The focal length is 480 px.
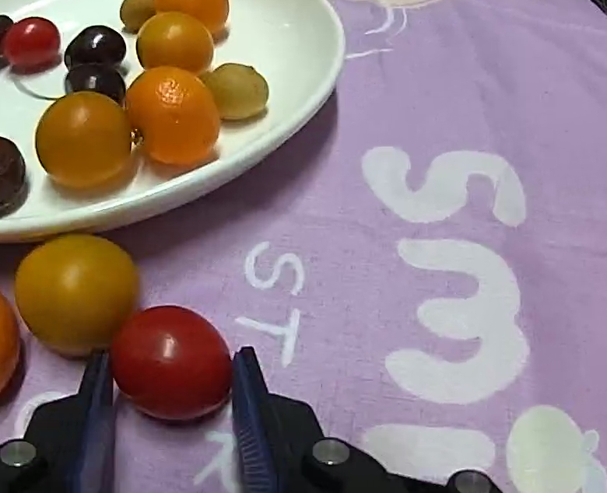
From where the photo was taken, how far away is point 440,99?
0.23 meters

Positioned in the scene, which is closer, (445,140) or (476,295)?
(476,295)

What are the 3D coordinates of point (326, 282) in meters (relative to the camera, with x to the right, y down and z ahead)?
(0.008, 0.012, 0.160)

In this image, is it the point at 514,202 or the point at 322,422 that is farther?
the point at 514,202

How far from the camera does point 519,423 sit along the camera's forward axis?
131 mm

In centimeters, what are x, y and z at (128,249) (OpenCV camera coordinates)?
(-6.1, 0.1, 16.0)

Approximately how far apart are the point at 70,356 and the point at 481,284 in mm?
139

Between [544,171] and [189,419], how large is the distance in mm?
184

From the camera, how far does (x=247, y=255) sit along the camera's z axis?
0.537 ft

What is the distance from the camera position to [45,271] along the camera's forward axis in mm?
114

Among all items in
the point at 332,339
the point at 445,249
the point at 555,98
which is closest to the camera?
the point at 332,339

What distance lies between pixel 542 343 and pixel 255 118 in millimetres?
141

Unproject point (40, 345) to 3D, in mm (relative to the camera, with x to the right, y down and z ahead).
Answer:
(-81, 32, 131)

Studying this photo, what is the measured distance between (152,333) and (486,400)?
10.1cm

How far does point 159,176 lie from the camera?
0.17 meters

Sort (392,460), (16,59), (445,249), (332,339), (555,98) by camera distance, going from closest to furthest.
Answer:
(392,460)
(332,339)
(445,249)
(16,59)
(555,98)

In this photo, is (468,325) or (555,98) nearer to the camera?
(468,325)

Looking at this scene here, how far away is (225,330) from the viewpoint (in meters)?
0.14

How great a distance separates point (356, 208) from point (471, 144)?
0.242 ft

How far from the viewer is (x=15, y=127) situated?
0.19 meters

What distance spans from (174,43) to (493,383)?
0.18m

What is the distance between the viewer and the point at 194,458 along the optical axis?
11.8cm

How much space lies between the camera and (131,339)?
0.11 metres
